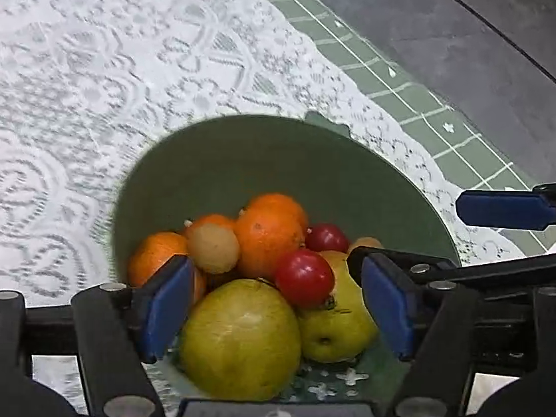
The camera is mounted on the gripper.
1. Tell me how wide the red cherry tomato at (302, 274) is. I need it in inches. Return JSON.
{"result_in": 1.2}
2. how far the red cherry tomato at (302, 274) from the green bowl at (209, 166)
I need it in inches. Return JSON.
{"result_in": 3.8}
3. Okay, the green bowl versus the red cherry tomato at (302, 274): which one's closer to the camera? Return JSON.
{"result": "red cherry tomato"}
